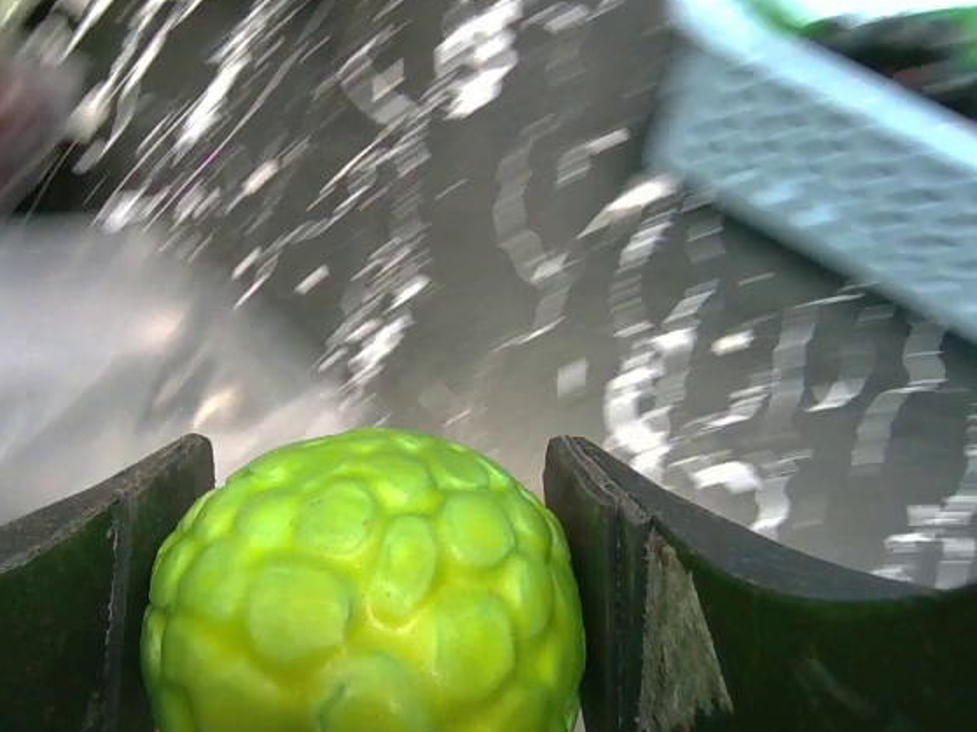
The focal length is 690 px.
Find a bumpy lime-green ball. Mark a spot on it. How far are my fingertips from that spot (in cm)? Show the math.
Where the fingertips would meet: at (381, 449), depth ≈ 14.9 cm
Bumpy lime-green ball: at (366, 610), depth ≈ 8.6 cm
Ahead = object depth - fingertip depth = 8.6 - 14.9 = -6.3 cm
Right of the fingertips ≈ 0.1 cm
Down from the fingertips ≈ 1.3 cm
Distance = sqrt(ahead^2 + right^2 + down^2) = sqrt((-6.3)^2 + 0.1^2 + 1.3^2) = 6.4 cm
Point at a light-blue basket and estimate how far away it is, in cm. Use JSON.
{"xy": [811, 147], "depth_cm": 20.3}
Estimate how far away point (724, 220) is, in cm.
25.6
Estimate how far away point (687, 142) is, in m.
0.24
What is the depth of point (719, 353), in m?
0.24
